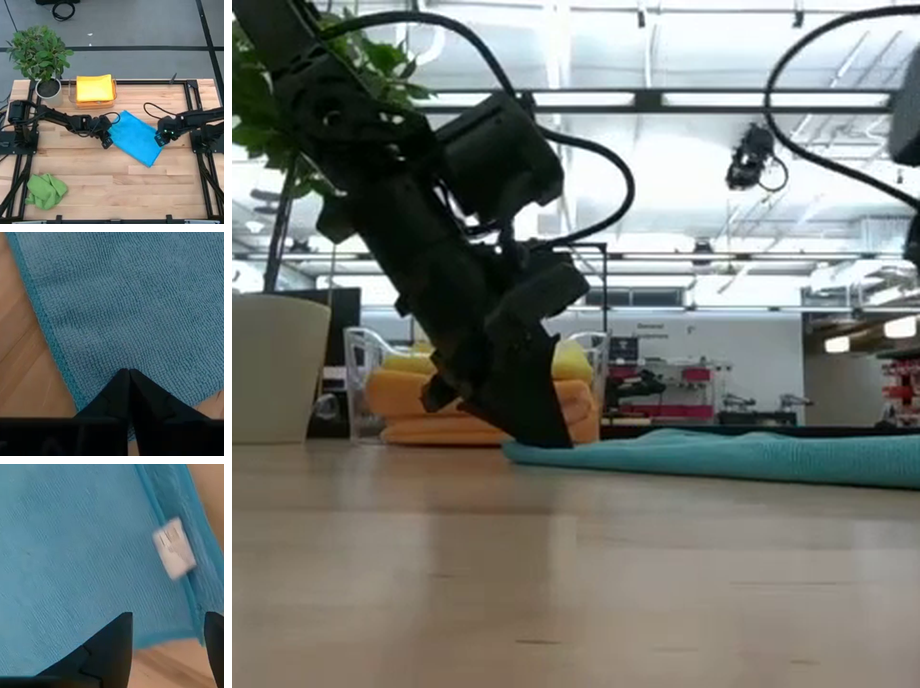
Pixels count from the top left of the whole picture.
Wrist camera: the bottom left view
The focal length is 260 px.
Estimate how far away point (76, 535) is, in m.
0.145
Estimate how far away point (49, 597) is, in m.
0.157
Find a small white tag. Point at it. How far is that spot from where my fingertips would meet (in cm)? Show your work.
Where the fingertips would meet: pixel (175, 621), depth ≈ 10.9 cm
Small white tag: pixel (173, 549), depth ≈ 13.5 cm
Forward = object depth - fingertip depth = 13.5 - 10.9 = 2.6 cm
Right of the fingertips ≈ 0.2 cm
Down from the fingertips ≈ -3.3 cm
Straight-line distance = sqrt(forward^2 + right^2 + down^2) = sqrt(2.6^2 + 0.2^2 + (-3.3)^2) = 4.2 cm
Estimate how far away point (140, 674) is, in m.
0.159
